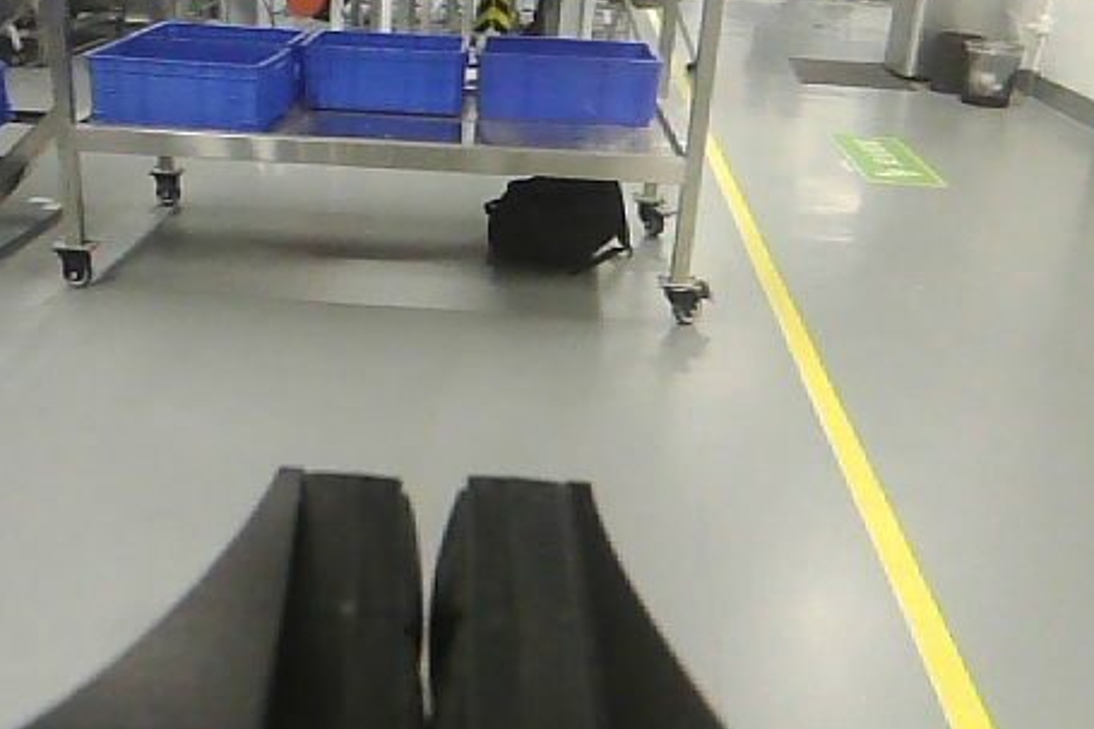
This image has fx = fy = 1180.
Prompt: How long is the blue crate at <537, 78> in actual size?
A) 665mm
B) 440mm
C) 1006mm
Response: B) 440mm

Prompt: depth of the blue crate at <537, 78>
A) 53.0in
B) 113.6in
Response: B) 113.6in

